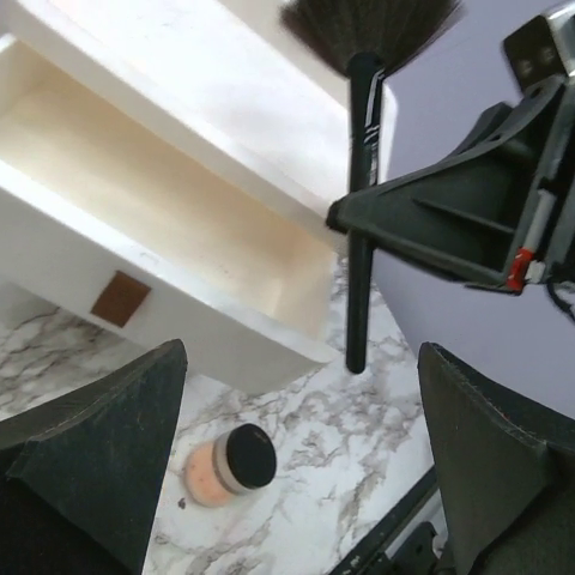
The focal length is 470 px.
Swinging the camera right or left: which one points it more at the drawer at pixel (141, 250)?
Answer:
Left.
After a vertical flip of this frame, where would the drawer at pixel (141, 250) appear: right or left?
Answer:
Left.
